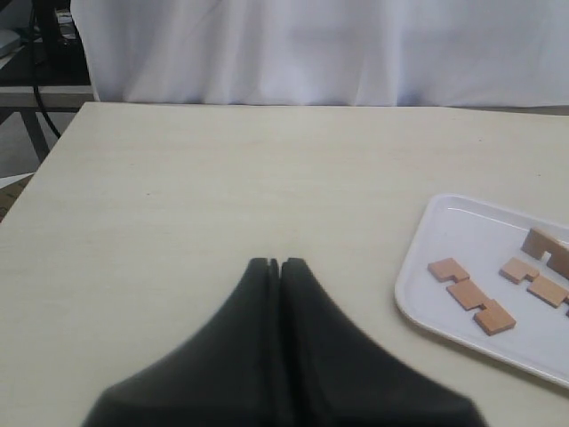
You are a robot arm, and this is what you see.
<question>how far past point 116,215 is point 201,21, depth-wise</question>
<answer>About 0.168 m.</answer>
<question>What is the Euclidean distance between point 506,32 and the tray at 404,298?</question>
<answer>About 0.472 m.</answer>
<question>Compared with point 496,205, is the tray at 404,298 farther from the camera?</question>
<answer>No.</answer>
